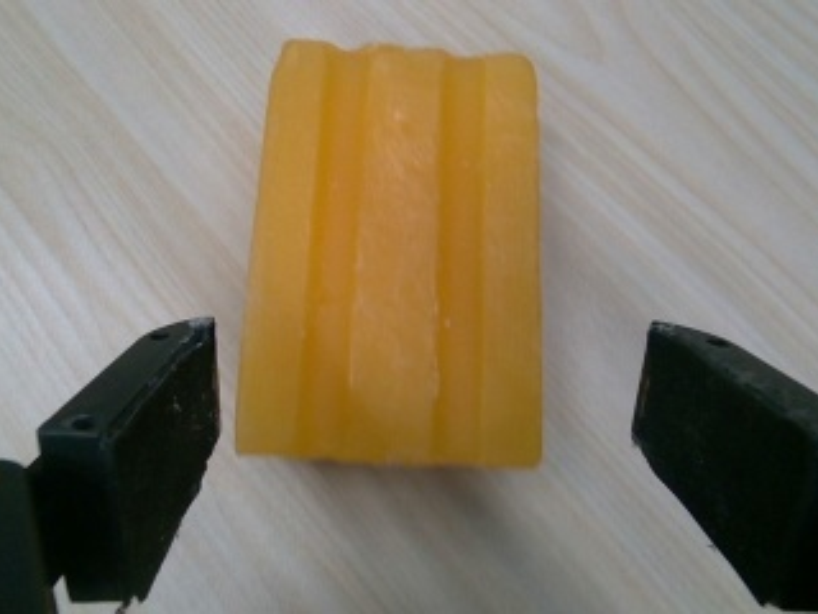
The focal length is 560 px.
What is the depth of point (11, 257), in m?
0.163
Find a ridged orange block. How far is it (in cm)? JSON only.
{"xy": [389, 377], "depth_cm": 12.7}
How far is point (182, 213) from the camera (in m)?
0.166
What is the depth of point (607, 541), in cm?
14.9
